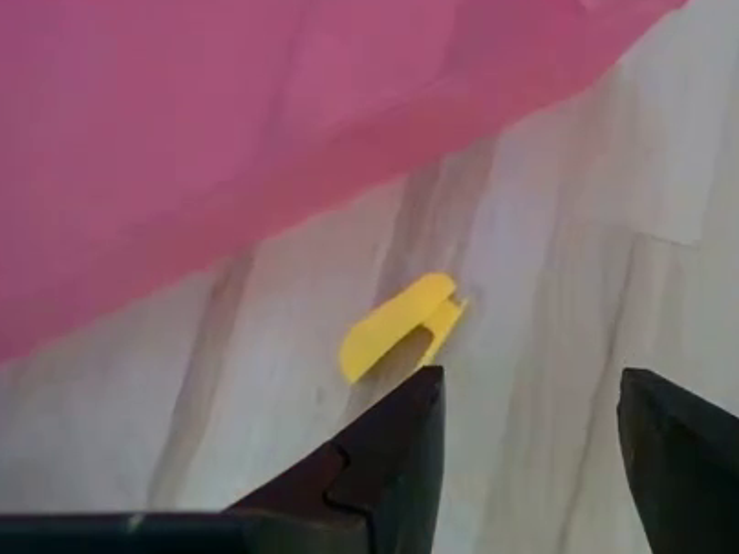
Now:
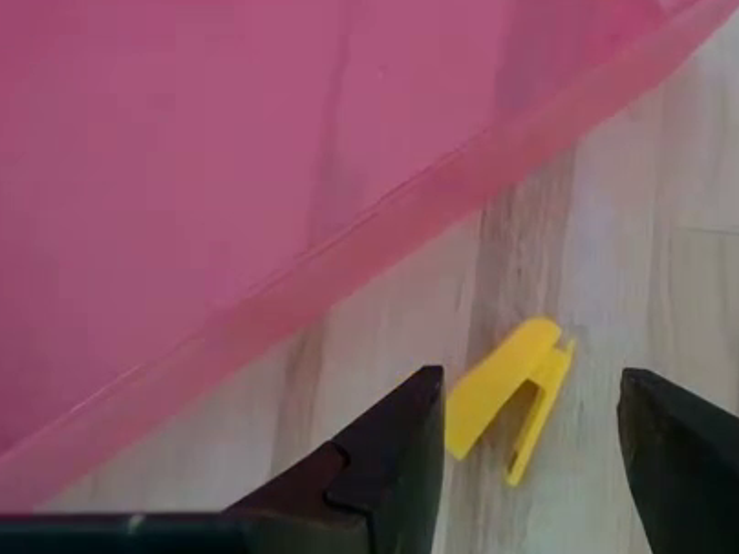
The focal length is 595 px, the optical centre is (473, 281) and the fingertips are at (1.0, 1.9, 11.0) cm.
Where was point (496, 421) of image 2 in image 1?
[389, 355]
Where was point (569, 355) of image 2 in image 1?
[461, 309]
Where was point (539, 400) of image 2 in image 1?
[428, 343]
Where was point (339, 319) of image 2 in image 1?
[265, 251]
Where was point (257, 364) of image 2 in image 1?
[183, 284]
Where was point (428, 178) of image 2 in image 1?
[372, 119]
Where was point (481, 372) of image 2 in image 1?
[384, 312]
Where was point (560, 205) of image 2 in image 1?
[477, 183]
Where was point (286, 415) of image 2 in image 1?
[205, 333]
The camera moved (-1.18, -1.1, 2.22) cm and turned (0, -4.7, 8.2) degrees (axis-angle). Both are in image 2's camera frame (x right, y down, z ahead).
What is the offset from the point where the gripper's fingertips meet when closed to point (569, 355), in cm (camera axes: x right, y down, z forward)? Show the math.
Match in image 1: (461, 309)
Lens distortion: small
Without the rotation = (461, 309) rotated by (0, 4.7, -8.2) degrees = (514, 307)
Parallax in x = 514 - 569 = -55 px
Pixels from centre = 514 - 473 = 41 px
Depth = (focal length * move right - pixels from centre * move ahead) / parallax = (595 * (-1.18) - 41 * 2.22) / (-55) = (-702.1 - 91.02) / (-55) = -793.12 / (-55) = 14.4 cm
Right of the camera = (x - centre x) * depth / focal length = (569 - 473) * 14.4 / 595 = 2.3 cm
Down from the camera = (y - centre y) * depth / focal length = (355 - 281) * 14.4 / 595 = 1.8 cm
From the fingertips = (right, down, depth) - fingertips = (2.3, 1.8, 14.4) - (1.0, 1.9, 11.0) = (1.3, -0.1, 3.4) cm
If I closed now, would that point be between the fingertips? no
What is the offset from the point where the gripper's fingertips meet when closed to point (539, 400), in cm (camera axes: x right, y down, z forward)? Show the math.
Match in image 1: (428, 343)
Lens distortion: small
Without the rotation = (428, 343) rotated by (0, 4.7, -8.2) degrees = (486, 345)
Parallax in y = 345 - 400 = -55 px
Pixels from centre = 345 - 281 = 64 px
Depth = (focal length * move down - pixels from centre * move ahead) / parallax = (595 * (-1.1) - 64 * 2.22) / (-55) = (-654.5 - 142.08) / (-55) = -796.58 / (-55) = 14.5 cm
Right of the camera = (x - centre x) * depth / focal length = (539 - 473) * 14.5 / 595 = 1.6 cm
Down from the camera = (y - centre y) * depth / focal length = (400 - 281) * 14.5 / 595 = 2.9 cm
From the fingertips = (right, down, depth) - fingertips = (1.6, 2.9, 14.5) - (1.0, 1.9, 11.0) = (0.6, 1.0, 3.5) cm
If I closed now, would that point be between the fingertips? no
